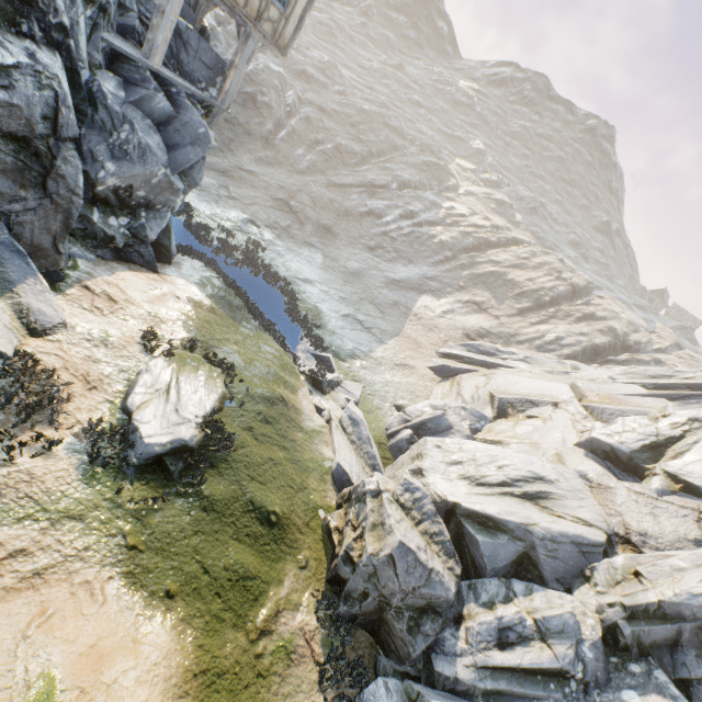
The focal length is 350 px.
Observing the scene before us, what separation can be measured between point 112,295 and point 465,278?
99.2ft

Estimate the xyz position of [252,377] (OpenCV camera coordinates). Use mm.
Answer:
(-3350, 917, 11977)

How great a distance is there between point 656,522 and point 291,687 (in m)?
11.0

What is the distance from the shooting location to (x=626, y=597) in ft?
26.4

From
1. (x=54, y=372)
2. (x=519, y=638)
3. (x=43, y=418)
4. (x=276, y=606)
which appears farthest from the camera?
(x=519, y=638)

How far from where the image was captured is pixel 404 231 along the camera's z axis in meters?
34.4

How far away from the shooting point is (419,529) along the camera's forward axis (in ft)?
30.3

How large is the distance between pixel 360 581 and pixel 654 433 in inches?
505

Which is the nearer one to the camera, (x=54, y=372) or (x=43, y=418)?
(x=43, y=418)

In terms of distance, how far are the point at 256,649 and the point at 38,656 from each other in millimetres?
3441

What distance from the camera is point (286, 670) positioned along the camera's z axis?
6605 mm

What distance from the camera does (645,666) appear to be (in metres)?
7.46

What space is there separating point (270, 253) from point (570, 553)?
21898 millimetres

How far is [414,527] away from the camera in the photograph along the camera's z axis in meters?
9.09

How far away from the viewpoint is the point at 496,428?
1655cm

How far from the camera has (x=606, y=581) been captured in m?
8.62

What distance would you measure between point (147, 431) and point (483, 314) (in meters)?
28.6

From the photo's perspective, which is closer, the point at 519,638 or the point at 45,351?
the point at 45,351

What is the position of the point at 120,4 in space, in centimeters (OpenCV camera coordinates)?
(-736, -1104, 1120)

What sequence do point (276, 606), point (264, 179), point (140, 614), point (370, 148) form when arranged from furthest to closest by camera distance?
point (370, 148)
point (264, 179)
point (276, 606)
point (140, 614)

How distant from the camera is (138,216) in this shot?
12.1 metres

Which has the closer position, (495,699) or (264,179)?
(495,699)

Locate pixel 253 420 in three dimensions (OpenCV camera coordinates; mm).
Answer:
(-2889, 2073, 10445)
